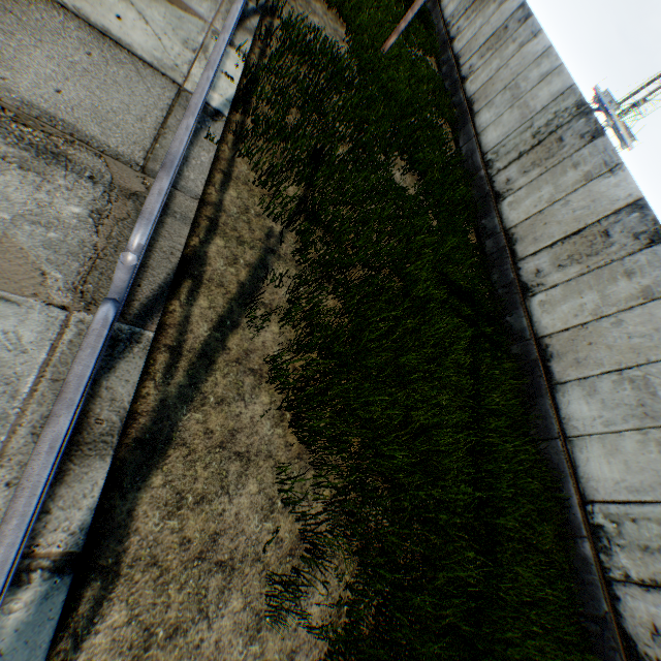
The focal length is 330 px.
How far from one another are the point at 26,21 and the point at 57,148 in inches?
69.8

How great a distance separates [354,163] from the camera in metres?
7.51

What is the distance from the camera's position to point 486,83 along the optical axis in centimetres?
1292

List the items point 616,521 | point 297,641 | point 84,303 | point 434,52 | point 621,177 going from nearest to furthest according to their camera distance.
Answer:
point 84,303 → point 297,641 → point 616,521 → point 621,177 → point 434,52

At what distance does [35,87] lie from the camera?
11.8 feet

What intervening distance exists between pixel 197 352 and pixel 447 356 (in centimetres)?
451

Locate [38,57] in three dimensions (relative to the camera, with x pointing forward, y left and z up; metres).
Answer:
(3.75, 3.31, 3.10)

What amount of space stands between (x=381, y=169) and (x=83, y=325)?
7439 mm

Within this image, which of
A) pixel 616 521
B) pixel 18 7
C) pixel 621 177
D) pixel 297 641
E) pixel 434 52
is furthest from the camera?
pixel 434 52

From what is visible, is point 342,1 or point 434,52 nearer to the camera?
point 342,1

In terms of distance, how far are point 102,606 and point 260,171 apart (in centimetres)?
576

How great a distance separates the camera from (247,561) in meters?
3.35

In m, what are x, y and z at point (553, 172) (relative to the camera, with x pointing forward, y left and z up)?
(9.40, -6.33, 4.48)

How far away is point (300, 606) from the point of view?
3.50 meters

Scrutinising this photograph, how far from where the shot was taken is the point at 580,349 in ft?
24.4

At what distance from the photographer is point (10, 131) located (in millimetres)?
3293

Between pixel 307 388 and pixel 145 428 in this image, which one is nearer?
pixel 145 428

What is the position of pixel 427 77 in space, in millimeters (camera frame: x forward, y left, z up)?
(13164, -3846, 10058)

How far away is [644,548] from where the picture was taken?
5707 mm

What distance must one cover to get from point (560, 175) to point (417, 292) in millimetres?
6436

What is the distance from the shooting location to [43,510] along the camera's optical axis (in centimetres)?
248

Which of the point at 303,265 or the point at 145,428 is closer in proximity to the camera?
the point at 145,428

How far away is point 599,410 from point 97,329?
8.68 meters
